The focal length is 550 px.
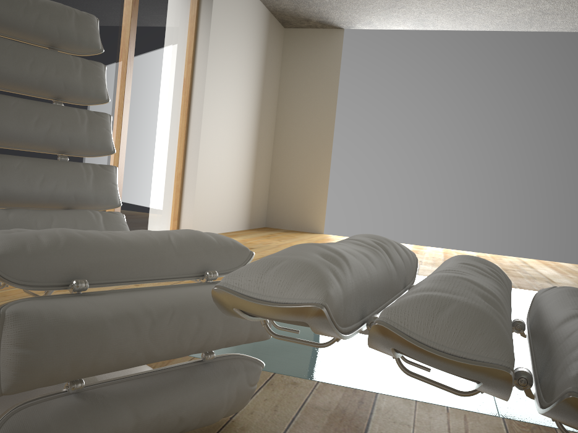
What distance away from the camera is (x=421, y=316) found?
1.61ft

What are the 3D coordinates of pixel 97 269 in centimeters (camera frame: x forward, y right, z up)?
(92, -32, -9)

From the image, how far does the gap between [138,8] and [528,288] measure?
3293 mm

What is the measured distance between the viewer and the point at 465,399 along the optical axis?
144cm

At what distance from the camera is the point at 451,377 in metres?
1.62

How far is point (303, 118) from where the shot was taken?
21.7 ft

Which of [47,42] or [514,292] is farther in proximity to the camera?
[514,292]

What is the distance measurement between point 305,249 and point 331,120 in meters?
6.04

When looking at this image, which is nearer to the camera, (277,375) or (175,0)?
(277,375)

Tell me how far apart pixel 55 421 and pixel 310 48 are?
20.5 feet

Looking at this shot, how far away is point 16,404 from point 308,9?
570 centimetres

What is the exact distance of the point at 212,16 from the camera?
15.3ft

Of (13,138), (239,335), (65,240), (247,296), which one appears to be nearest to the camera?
(247,296)

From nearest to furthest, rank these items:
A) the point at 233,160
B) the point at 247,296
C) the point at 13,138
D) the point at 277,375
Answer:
1. the point at 247,296
2. the point at 13,138
3. the point at 277,375
4. the point at 233,160

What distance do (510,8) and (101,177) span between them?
5035mm

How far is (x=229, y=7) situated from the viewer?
499cm

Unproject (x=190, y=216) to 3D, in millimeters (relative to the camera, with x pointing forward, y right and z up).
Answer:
(4748, -855, 0)

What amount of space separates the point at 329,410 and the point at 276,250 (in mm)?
3126

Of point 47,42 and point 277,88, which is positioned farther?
point 277,88

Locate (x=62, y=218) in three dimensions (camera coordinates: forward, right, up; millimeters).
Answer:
(1337, -556, -6)

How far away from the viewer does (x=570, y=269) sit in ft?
17.2

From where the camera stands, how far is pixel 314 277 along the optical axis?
1.78 ft

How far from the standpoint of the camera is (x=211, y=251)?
111cm
